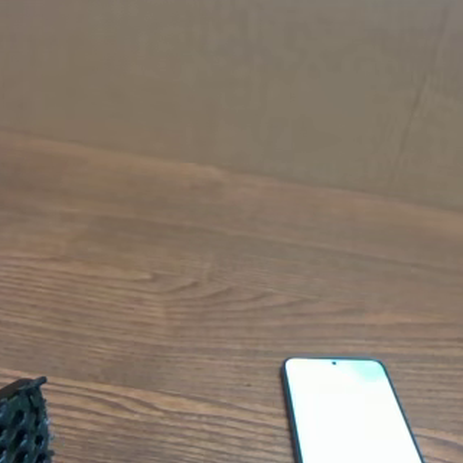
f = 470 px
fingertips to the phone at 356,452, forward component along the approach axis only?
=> 12.0 cm ahead.
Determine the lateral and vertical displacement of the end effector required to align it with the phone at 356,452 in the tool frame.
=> Go 4.9 cm right and 16.0 cm down.
